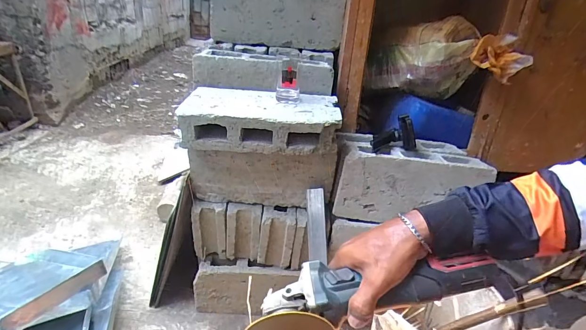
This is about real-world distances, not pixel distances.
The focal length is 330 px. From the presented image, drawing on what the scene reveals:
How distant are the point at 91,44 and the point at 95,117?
537 mm

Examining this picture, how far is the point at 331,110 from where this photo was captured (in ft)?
2.788

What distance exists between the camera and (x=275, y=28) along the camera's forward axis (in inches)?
39.88

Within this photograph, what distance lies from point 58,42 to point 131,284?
5.537ft

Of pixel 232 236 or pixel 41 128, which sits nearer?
pixel 232 236

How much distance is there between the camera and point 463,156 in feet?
3.117

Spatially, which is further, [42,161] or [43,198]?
[42,161]

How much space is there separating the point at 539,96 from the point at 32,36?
2.478m

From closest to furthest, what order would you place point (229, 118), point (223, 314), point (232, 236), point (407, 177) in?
point (229, 118)
point (407, 177)
point (232, 236)
point (223, 314)

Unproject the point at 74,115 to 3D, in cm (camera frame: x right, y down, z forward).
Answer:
(-150.0, -34.1, 229.1)

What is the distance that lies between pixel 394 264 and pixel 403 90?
2.798ft

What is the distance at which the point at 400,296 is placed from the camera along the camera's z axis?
14.39 inches

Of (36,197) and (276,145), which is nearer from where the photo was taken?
(276,145)

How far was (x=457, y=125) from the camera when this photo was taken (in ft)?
3.502

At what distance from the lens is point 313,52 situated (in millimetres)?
1044

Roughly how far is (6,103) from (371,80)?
6.876 feet

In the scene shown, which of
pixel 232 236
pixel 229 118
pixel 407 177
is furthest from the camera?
pixel 232 236

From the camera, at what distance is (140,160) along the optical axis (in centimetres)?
192.8

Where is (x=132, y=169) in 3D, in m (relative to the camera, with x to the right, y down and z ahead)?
(-0.885, 0.027, 1.841)

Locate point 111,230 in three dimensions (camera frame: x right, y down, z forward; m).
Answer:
(-0.763, 0.275, 1.404)

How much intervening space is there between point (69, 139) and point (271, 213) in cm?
176.5

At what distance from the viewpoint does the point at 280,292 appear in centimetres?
37.6

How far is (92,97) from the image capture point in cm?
247.1
